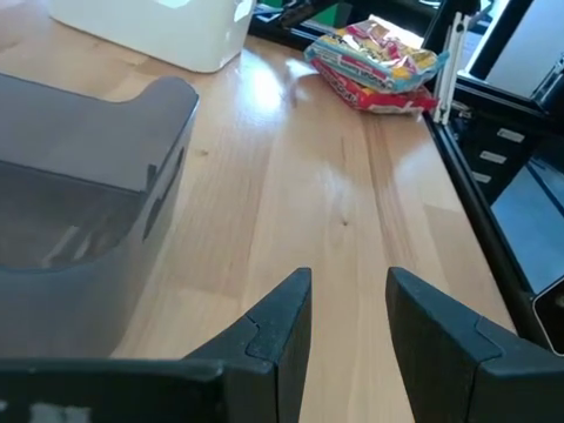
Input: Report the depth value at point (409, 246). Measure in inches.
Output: approx. 11.1 in
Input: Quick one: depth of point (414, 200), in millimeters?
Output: approx. 332 mm
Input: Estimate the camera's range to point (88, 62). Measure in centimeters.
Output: approx. 36.4 cm
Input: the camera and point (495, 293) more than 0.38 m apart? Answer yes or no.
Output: no
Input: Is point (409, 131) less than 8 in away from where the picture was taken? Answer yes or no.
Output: no
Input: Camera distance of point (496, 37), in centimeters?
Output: approx. 223.3 cm
